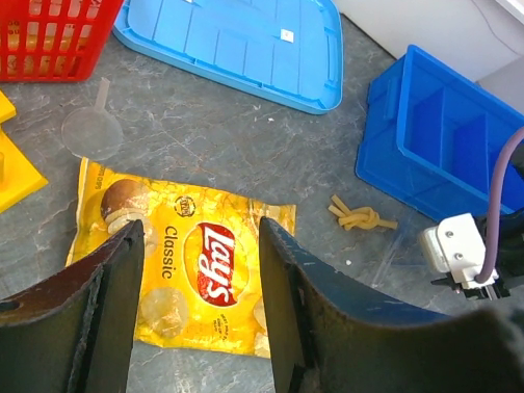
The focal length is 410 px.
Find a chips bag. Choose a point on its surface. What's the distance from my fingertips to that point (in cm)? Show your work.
Where the fingertips would meet: pixel (200, 232), depth ≈ 14.9 cm
Chips bag: pixel (201, 295), depth ≈ 39.2 cm
Forward = object depth − fingertip depth = 39.2 − 14.9 = 24.3 cm
Right of the fingertips ≈ -0.2 cm
Down from the fingertips ≈ 9.4 cm
Straight-line distance = √(forward² + right² + down²) = √(24.3² + (-0.2)² + 9.4²) = 26.1 cm
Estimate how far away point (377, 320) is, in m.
0.061
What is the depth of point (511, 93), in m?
0.756
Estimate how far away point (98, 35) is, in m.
0.372
